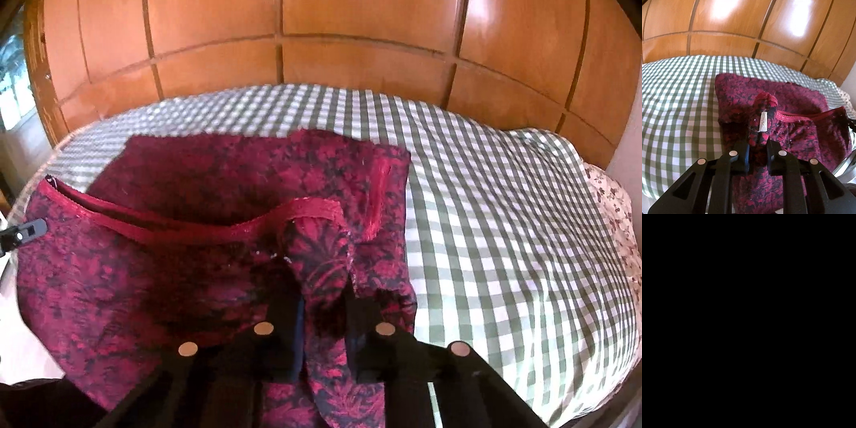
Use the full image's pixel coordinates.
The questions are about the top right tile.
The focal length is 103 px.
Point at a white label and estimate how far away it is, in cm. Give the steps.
Location: (763, 122)
Opposite edges: (762, 131), (766, 111)
Span in pixels = √((766 − 762)² + (131 − 111)²) = 20 px
True span ≈ 2.1 cm
Distance from the camera = focal length × true span ÷ span in pixels = 103 × 2.1 ÷ 20 = 10.8 cm
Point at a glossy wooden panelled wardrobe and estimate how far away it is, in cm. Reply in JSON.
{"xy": [724, 30], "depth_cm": 40.3}
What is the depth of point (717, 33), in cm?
40.3
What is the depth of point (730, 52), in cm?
50.9
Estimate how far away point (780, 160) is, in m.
0.07
